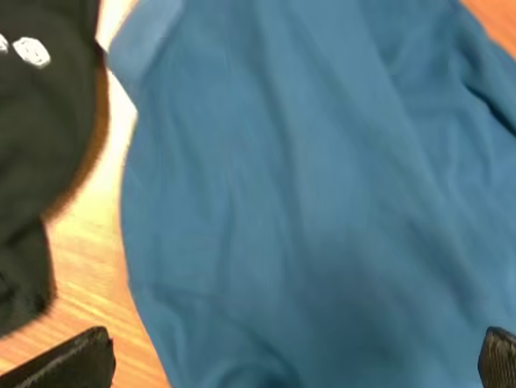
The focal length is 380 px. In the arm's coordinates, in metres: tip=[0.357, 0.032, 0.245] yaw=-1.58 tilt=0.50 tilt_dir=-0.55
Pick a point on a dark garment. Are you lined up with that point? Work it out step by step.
Dark garment: pixel (12, 53)
Going straight down, the gripper lands at: (221, 238)
Error right in the image ≈ -0.153 m
Error up in the image ≈ 0.141 m
Image right, in the arm's axes = (cos(yaw), sin(yaw)) = (cos(-1.58), sin(-1.58)) = (-0.009, -1.000)
Image up, in the arm's axes = (-sin(yaw), cos(yaw)) = (1.000, -0.009)
Move = error right × image right + error up × image up = -0.153 × (-0.009, -1.000) + 0.141 × (1.000, -0.009) = (0.142, 0.152) m
Goal = tip + move = (0.357, 0.032) + (0.142, 0.152) = (0.499, 0.184) m
Distance to move = √(0.142² + 0.152²) = 0.208 m
Lined up (within 0.02 m)? 0.208 ≥ 0.02, so no
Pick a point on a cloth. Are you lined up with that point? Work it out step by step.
Cloth: pixel (377, 206)
Going straight down, the gripper lands at: (221, 238)
Error right in the image ≈ 0.156 m
Error up in the image ≈ 0.029 m
Image right, in the arm's axes = (cos(yaw), sin(yaw)) = (cos(-1.58), sin(-1.58)) = (-0.009, -1.000)
Image up, in the arm's axes = (-sin(yaw), cos(yaw)) = (1.000, -0.009)
Move = error right × image right + error up × image up = 0.156 × (-0.009, -1.000) + 0.029 × (1.000, -0.009) = (0.028, -0.156) m
Goal = tip + move = (0.357, 0.032) + (0.028, -0.156) = (0.385, -0.124) m
Distance to move = √(0.028² + (-0.156)²) = 0.158 m
Lined up (within 0.02 m)? 0.158 ≥ 0.02, so no
